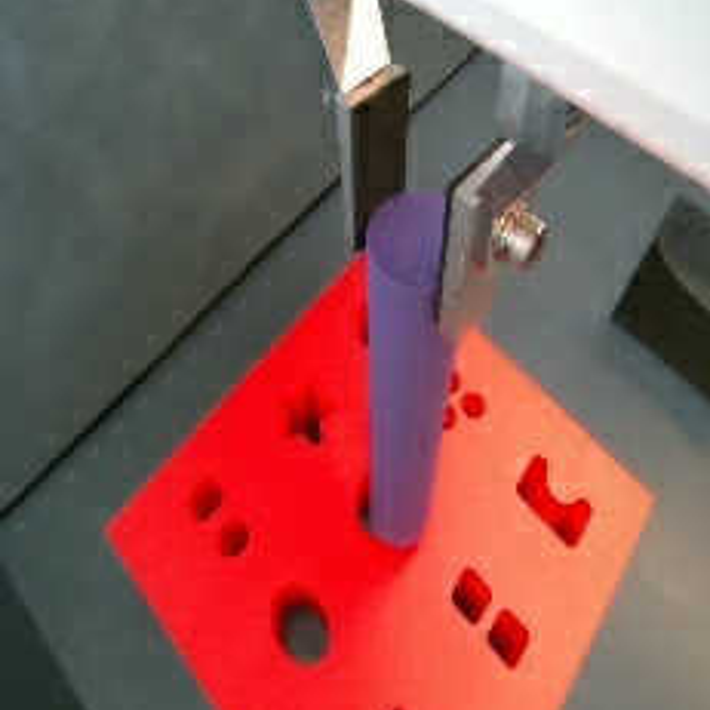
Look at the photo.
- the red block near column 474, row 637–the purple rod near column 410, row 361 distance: 6 in
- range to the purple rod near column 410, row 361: 7 in
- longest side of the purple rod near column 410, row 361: 6 in
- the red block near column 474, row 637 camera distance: 10 in
